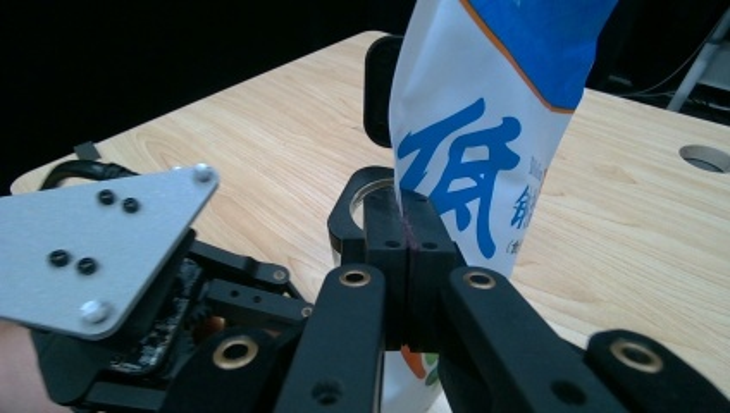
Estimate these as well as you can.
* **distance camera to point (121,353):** 5.2 inches.
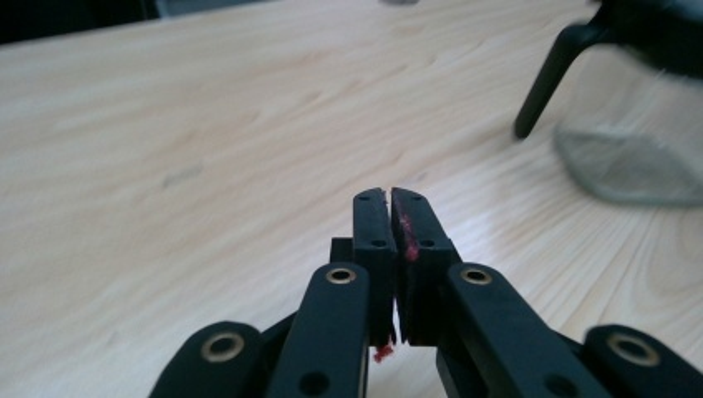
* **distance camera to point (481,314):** 2.3 inches.
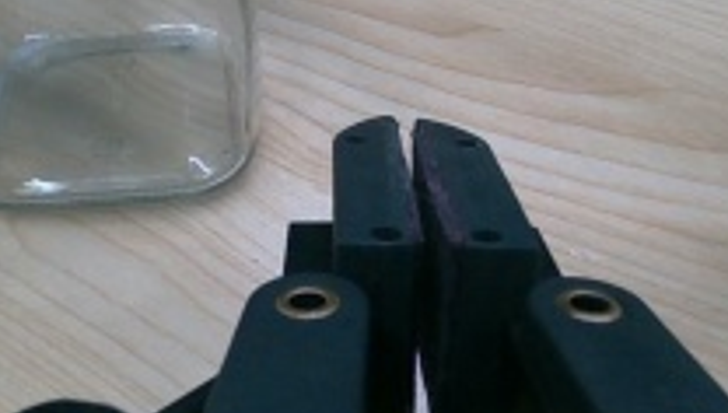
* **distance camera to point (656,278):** 6.4 inches.
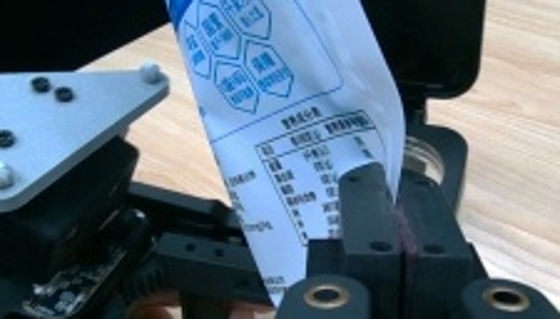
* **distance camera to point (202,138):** 17.3 inches.
